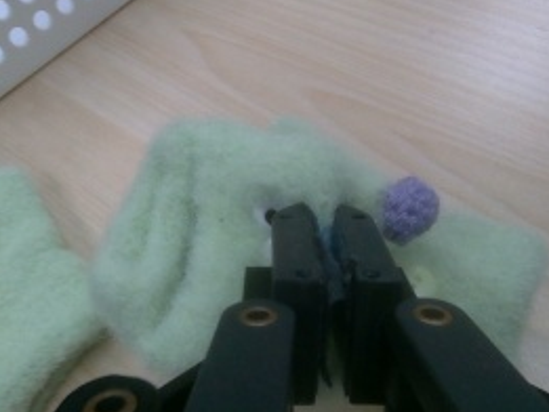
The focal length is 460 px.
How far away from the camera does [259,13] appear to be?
9.97 inches

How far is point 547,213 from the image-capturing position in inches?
6.65

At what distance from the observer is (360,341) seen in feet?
0.248

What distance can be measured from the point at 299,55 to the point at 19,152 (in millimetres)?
144

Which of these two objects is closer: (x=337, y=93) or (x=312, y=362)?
(x=312, y=362)

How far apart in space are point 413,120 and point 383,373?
0.146m

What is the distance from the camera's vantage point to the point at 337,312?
0.085m

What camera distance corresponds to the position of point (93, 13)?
0.255 m

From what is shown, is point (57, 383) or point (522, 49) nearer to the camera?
point (57, 383)

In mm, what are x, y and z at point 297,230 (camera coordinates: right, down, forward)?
(5, 5, 90)

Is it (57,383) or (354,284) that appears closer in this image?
(354,284)

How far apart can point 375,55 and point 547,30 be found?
0.083m

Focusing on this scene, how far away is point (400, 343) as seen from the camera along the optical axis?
0.067 m

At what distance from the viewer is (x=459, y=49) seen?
0.219 metres

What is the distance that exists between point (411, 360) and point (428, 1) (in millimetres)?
229

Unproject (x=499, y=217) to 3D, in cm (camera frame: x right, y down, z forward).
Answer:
(8.4, 0.4, 17.1)

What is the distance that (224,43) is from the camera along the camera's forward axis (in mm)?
243

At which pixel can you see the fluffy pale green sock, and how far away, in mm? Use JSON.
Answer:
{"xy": [240, 219], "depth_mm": 103}

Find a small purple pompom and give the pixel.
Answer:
(411, 209)
